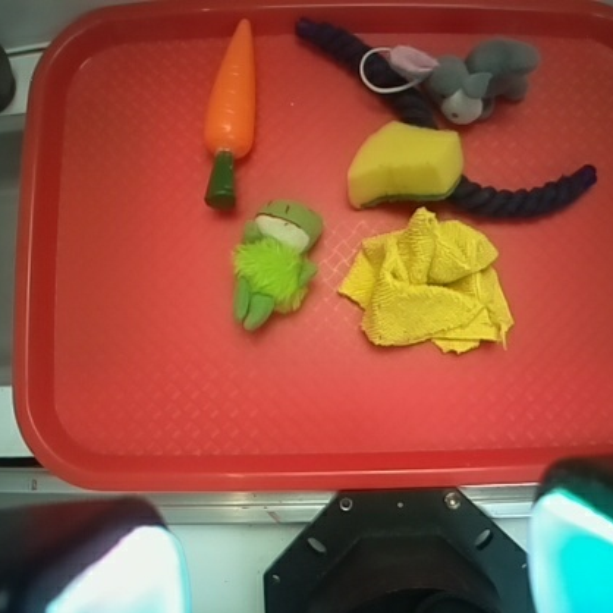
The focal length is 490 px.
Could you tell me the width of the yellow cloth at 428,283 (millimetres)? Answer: ~83mm
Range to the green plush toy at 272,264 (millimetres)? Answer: ~254mm
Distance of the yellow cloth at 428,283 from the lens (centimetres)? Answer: ~26.8cm
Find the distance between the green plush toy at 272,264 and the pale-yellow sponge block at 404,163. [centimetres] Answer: ~8.6cm
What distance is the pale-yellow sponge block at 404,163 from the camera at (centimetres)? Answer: ~24.9cm
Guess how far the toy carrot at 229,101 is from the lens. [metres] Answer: ~0.268m
